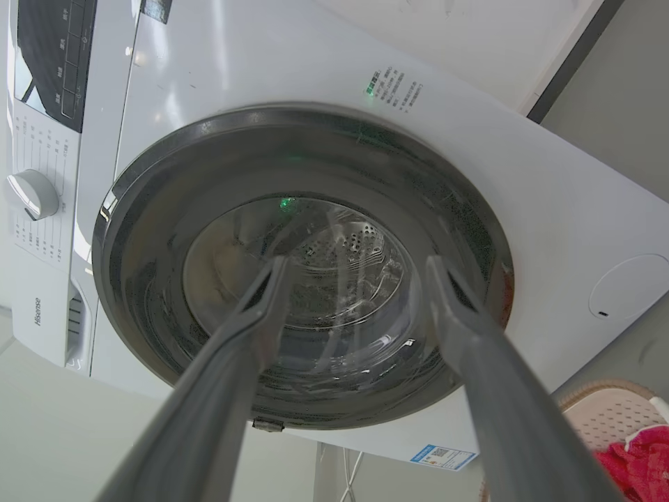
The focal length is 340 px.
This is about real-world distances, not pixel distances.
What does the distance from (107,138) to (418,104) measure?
325 millimetres

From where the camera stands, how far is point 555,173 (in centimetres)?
36.2

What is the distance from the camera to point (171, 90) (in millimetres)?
337

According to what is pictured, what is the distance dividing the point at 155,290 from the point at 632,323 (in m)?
0.684

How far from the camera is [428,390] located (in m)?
0.506

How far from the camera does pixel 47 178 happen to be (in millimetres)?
410

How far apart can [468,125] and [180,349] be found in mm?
468

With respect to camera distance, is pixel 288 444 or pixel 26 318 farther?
pixel 288 444

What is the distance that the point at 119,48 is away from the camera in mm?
329

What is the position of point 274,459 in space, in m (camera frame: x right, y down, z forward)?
(-0.240, 0.828, 1.384)

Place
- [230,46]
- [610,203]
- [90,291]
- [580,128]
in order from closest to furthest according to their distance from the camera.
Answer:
1. [230,46]
2. [610,203]
3. [90,291]
4. [580,128]

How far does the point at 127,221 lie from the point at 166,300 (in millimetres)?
126

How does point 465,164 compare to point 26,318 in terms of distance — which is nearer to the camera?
point 465,164

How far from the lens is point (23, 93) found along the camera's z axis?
370 millimetres

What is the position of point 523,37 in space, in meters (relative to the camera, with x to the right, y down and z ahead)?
(0.490, -0.555, 0.852)

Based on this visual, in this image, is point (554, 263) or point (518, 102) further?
point (518, 102)

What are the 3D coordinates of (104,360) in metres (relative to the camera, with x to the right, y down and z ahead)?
(-0.355, 0.169, 0.548)

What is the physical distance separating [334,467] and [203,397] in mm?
1588

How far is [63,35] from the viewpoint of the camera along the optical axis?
33.8 centimetres

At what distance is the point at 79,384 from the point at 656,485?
149.7 centimetres

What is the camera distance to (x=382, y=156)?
315mm

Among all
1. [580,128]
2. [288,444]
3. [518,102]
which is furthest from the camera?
[288,444]

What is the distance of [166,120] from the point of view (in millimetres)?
351
